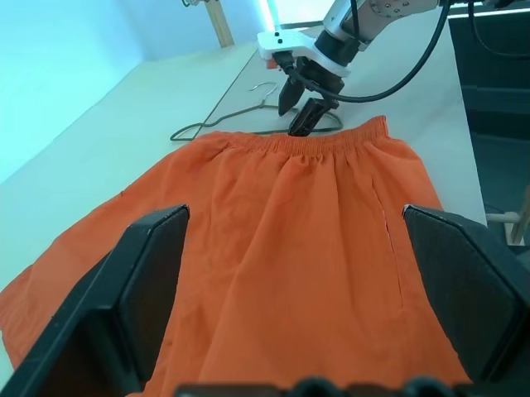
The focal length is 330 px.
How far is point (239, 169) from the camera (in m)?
0.43
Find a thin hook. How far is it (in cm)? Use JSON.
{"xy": [260, 84], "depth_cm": 62.0}
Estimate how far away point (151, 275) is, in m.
0.07
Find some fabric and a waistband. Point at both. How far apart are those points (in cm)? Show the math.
Fabric: pixel (301, 285), depth: about 27.2 cm
Waistband: pixel (343, 141), depth: about 39.1 cm
Difference across the image: about 15.5 cm
Depth difference = 39.1 - 27.2 = 11.9 cm
Distance = sqrt(difference across the image^2 + depth difference^2) = sqrt(15.5^2 + 11.9^2) = 19.5 cm
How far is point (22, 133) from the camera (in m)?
0.67
